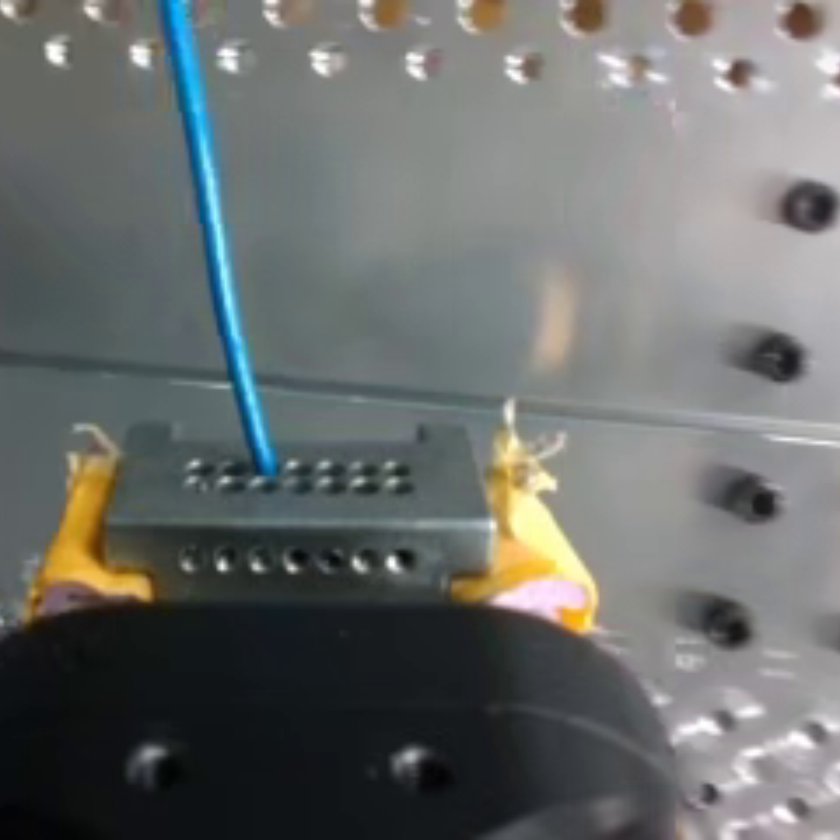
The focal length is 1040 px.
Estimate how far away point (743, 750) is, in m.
0.243
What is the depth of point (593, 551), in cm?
23.7
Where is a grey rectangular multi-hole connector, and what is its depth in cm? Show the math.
Location: (365, 526)
Endpoints: (110, 512), (488, 512)
Span in the image = 488 - 110 = 378 px
Real span ~ 4.2 cm
Depth = focal length * real span / span in the image = 1040 * 4.2 / 378 = 11.6 cm
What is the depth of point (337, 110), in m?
0.222
